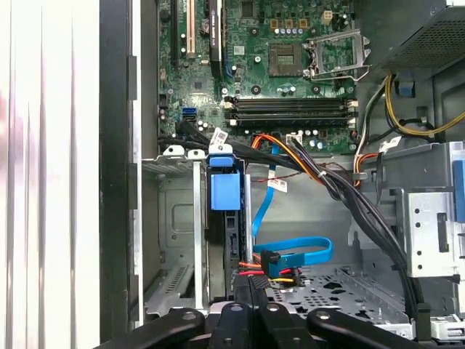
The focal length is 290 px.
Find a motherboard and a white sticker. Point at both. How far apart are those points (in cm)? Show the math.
Motherboard: at (251, 68), depth ≈ 35.9 cm
White sticker: at (219, 138), depth ≈ 28.2 cm
Offset across the image ≈ 10.5 cm
Depth offset = 35.9 - 28.2 = 7.7 cm
Distance = sqrt(offset across the image^2 + depth offset^2) = sqrt(10.5^2 + 7.7^2) = 13.0 cm
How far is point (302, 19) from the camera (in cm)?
35.7
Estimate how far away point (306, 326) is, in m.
0.10
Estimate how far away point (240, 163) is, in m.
0.22
